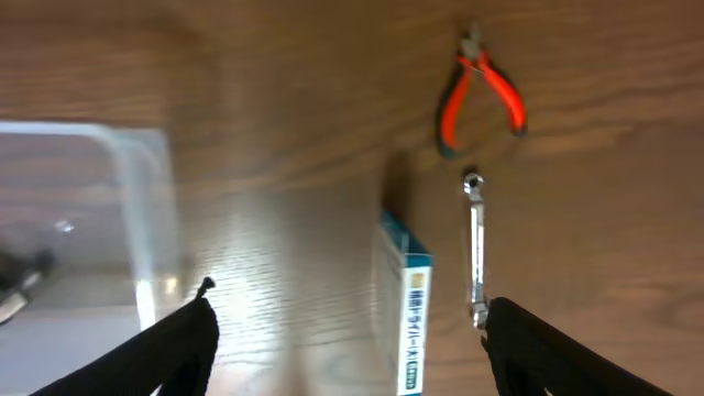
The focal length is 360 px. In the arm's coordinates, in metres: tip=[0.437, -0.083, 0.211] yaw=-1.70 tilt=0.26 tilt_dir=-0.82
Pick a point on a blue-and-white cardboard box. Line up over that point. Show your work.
Blue-and-white cardboard box: at (409, 319)
Spot straight below the gripper: (308, 178)
Gap right in the image ≈ 0.071 m
Gap up in the image ≈ -0.097 m
Image right, in the arm's axes = (cos(yaw), sin(yaw)) = (cos(-1.70), sin(-1.70)) = (-0.129, -0.992)
Image up, in the arm's axes = (-sin(yaw), cos(yaw)) = (0.992, -0.129)
Move = gap right × image right + gap up × image up = 0.071 × (-0.129, -0.992) + (-0.097) × (0.992, -0.129) = (-0.105, -0.058) m
Goal = tip + move = (0.437, -0.083) + (-0.105, -0.058) = (0.332, -0.141) m
Distance to move = √((-0.105)² + (-0.058)²) = 0.120 m
Lined up before the move (within 0.02 m)? 0.120 ≥ 0.02, so no
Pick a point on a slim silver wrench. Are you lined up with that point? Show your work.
Slim silver wrench: at (474, 248)
Spot straight below the gripper: (308, 178)
Gap right in the image ≈ 0.156 m
Gap up in the image ≈ -0.069 m
Image right, in the arm's axes = (cos(yaw), sin(yaw)) = (cos(-1.70), sin(-1.70)) = (-0.129, -0.992)
Image up, in the arm's axes = (-sin(yaw), cos(yaw)) = (0.992, -0.129)
Move = gap right × image right + gap up × image up = 0.156 × (-0.129, -0.992) + (-0.069) × (0.992, -0.129) = (-0.089, -0.146) m
Goal = tip + move = (0.437, -0.083) + (-0.089, -0.146) = (0.348, -0.229) m
Distance to move = √((-0.089)² + (-0.146)²) = 0.171 m
Lined up (within 0.02 m)? 0.171 ≥ 0.02, so no
